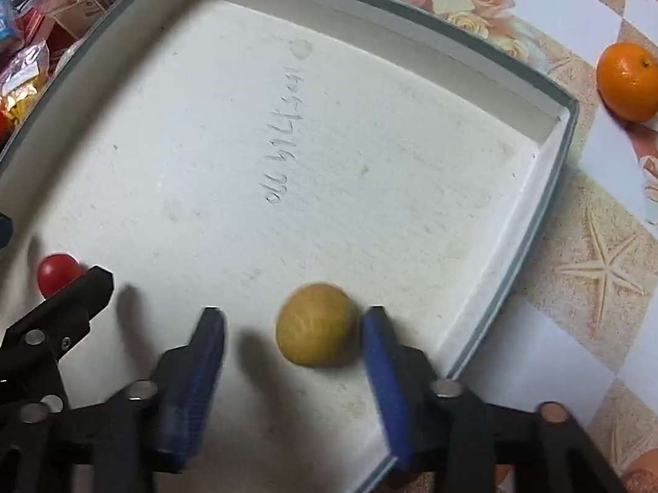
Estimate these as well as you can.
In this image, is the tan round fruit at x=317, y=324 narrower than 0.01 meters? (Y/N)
N

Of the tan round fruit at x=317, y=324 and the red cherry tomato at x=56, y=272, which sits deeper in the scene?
The red cherry tomato is farther.

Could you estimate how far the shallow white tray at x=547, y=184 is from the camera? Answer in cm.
Roughly 10.2 centimeters from the viewpoint.

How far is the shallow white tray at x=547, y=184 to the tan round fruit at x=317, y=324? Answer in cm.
Roughly 8.7 centimeters in a straight line.

